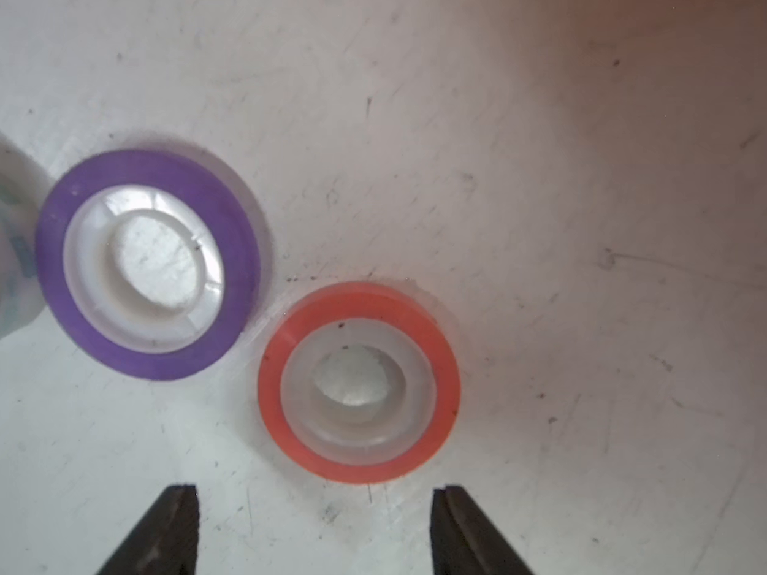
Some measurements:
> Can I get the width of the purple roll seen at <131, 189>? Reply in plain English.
From the image, the width of the purple roll seen at <131, 189> is estimated at 5.5 cm.
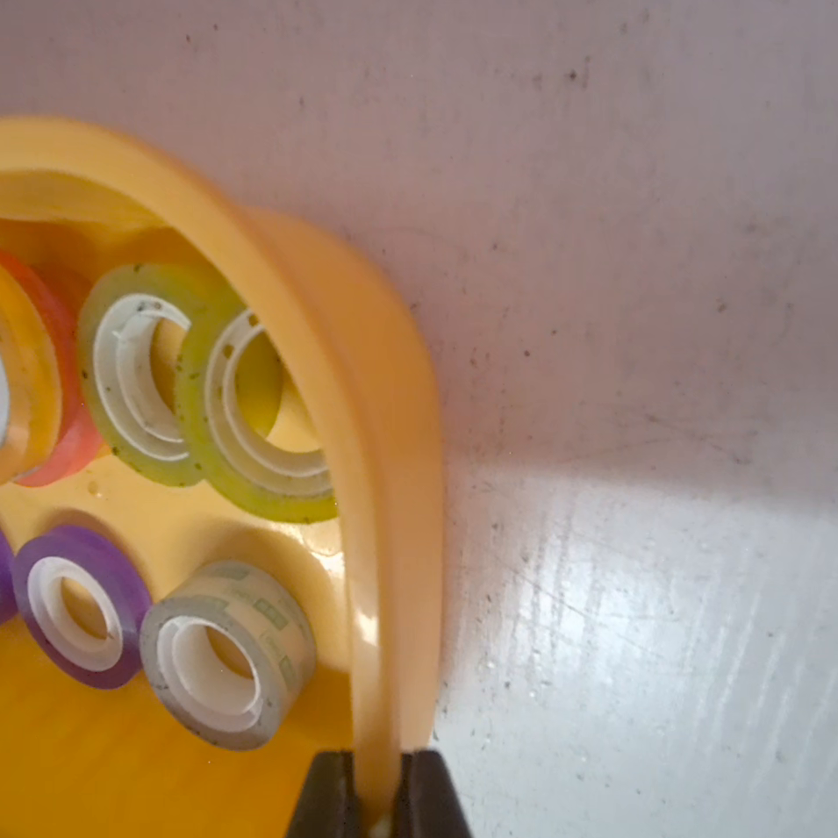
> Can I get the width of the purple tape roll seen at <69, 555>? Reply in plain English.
From the image, the width of the purple tape roll seen at <69, 555> is estimated at 4.8 cm.
